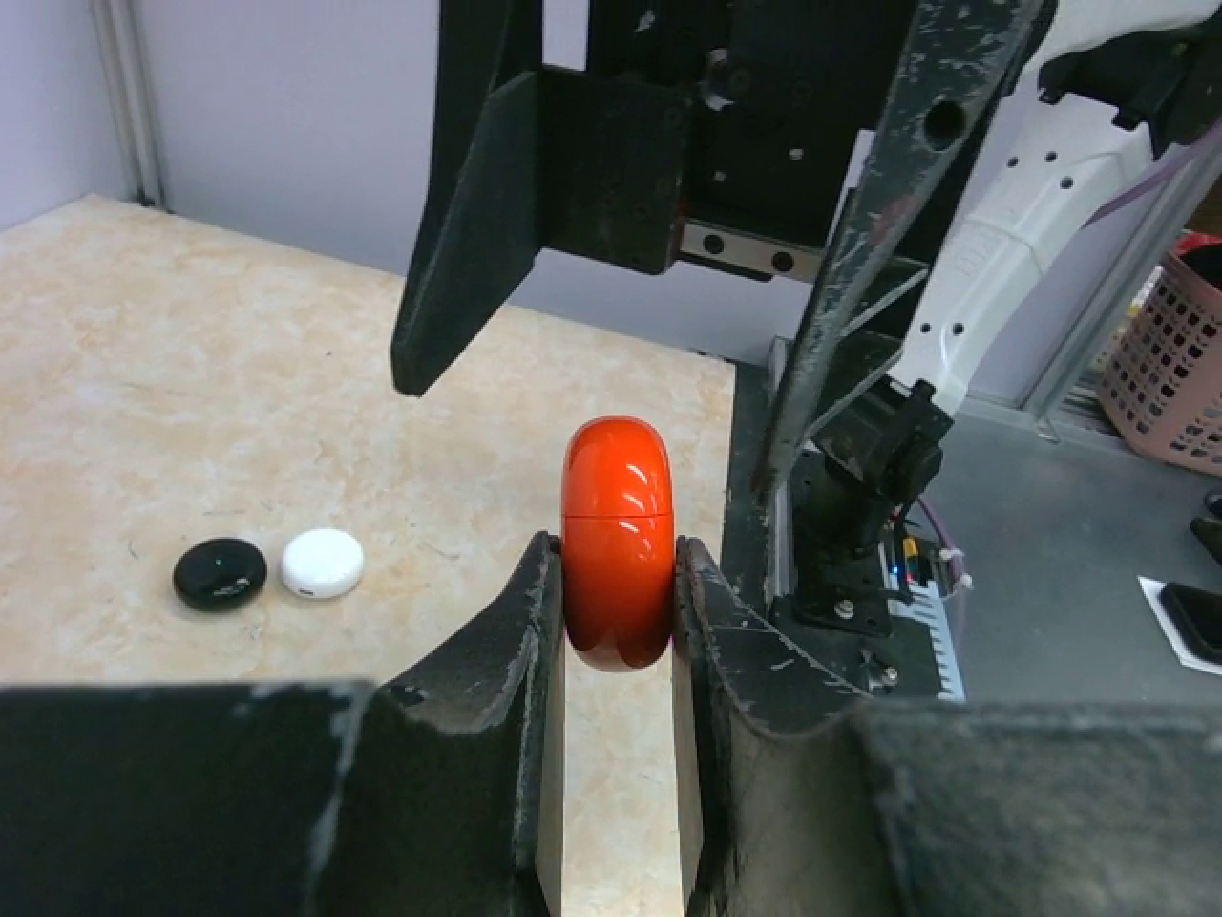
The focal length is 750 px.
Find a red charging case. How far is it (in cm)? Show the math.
Location: (617, 545)
Endpoints: (618, 417), (618, 663)
Apparent size = 663 - 417 = 246 px
Actual size ≈ 4.4 cm
Depth = focal length × actual size / apparent size = 750 × 4.4 / 246 = 13.4 cm
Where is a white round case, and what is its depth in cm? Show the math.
Location: (321, 562)
Endpoints: (281, 563), (363, 563)
Apparent size = 363 - 281 = 82 px
Actual size ≈ 4.7 cm
Depth = focal length × actual size / apparent size = 750 × 4.7 / 82 = 43.0 cm
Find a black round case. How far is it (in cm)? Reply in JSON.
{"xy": [220, 574], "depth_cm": 42.3}
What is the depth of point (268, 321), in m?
0.661
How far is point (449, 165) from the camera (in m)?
0.162
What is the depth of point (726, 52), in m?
0.173
